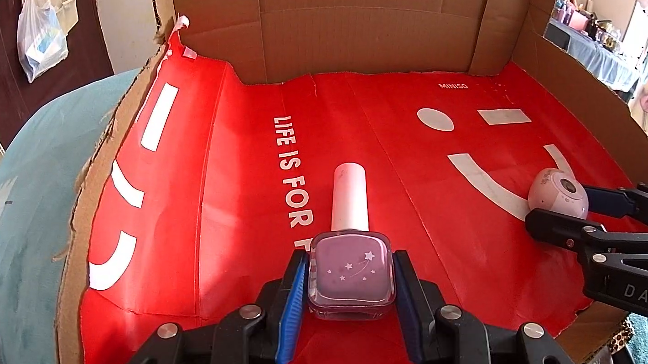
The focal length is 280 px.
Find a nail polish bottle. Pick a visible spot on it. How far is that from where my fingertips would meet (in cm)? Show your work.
Where the fingertips would meet: pixel (348, 260), depth ~ 13.1 cm
Nail polish bottle: pixel (350, 277), depth ~ 10.4 cm
Forward = object depth - fingertip depth = 10.4 - 13.1 = -2.7 cm
Right of the fingertips ~ 0.1 cm
Down from the fingertips ~ 0.0 cm
Total distance = sqrt(forward**2 + right**2 + down**2) = sqrt((-2.7)**2 + 0.1**2 + 0.0**2) = 2.7 cm
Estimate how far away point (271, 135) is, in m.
0.185
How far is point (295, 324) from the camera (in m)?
0.085
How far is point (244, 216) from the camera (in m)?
0.139
